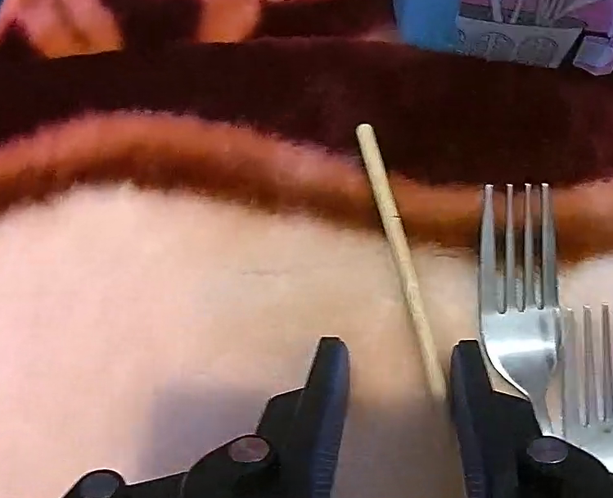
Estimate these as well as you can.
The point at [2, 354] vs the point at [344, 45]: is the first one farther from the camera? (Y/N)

N.

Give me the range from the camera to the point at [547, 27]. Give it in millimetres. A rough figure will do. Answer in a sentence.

The range from the camera to the point at [547, 27] is 139 mm.

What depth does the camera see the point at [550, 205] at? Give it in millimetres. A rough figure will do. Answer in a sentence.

The picture puts the point at [550, 205] at a depth of 132 mm.

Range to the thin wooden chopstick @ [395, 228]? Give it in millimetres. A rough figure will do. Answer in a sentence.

The scene depth at the thin wooden chopstick @ [395, 228] is 133 mm.

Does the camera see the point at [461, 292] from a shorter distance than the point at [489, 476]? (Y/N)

N.

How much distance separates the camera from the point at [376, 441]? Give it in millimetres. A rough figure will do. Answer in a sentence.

The range from the camera to the point at [376, 441] is 119 mm.

